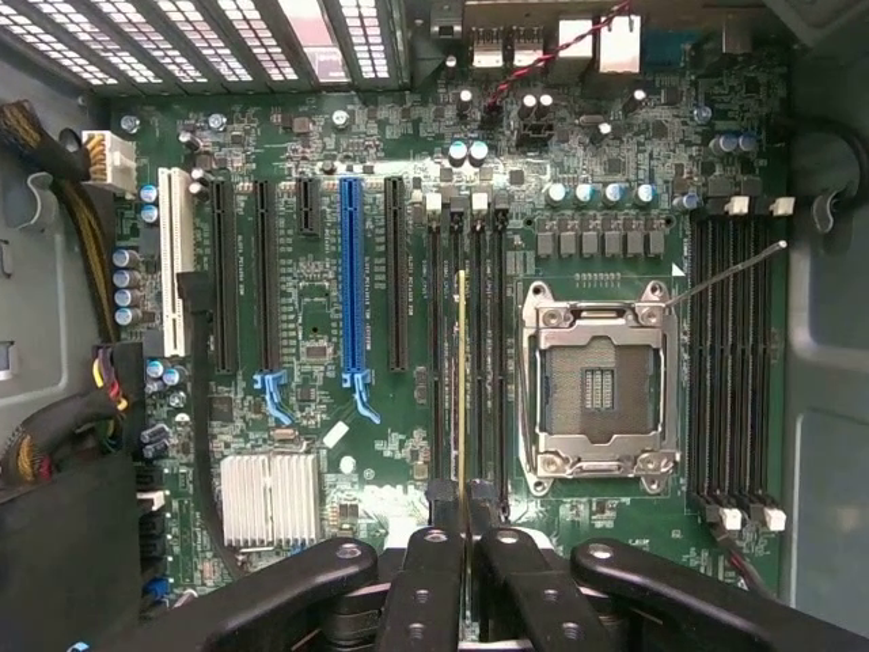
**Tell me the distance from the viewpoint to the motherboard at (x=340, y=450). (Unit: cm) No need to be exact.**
~26 centimetres

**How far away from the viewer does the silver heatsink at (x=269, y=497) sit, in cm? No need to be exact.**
~26 centimetres

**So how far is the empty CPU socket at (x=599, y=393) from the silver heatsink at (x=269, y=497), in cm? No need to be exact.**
~17 centimetres

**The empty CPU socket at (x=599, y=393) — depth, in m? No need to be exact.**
~0.26 metres

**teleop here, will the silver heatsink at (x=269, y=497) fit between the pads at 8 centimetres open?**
yes

